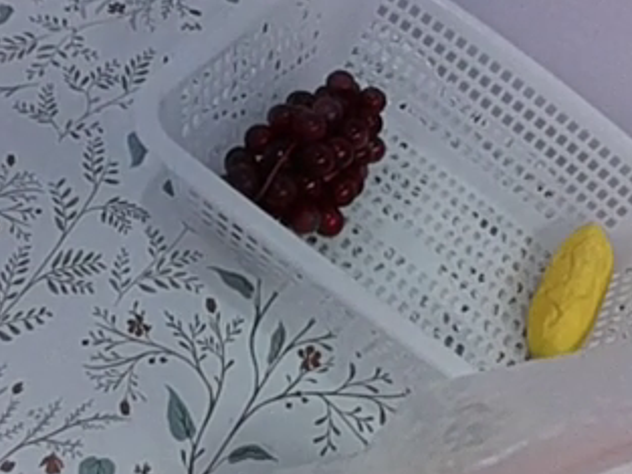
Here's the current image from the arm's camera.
What's the z-distance of pixel <29, 144> from the camera? (Unit: m) Just the number. Answer: 0.431
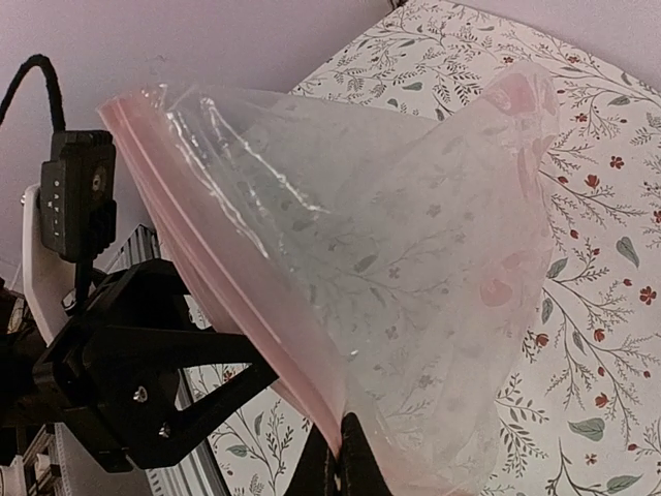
What's the z-distance of pixel <132, 319> from the camera? (Unit: m) Just the number. Answer: 0.151
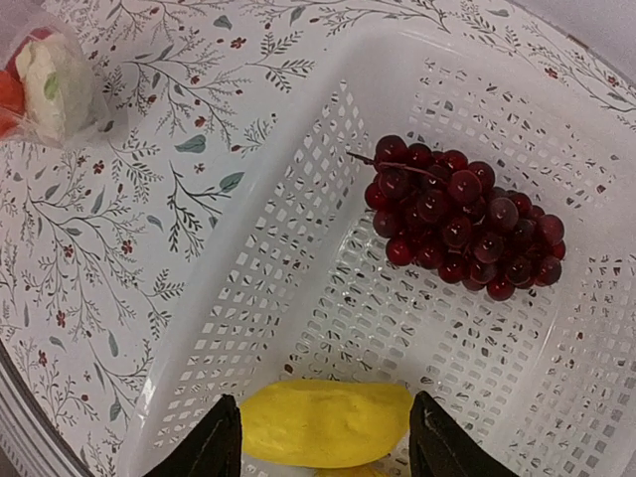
What's the z-distance of pixel <376, 168> from the camera? (Unit: m) Just the number. Answer: 0.218
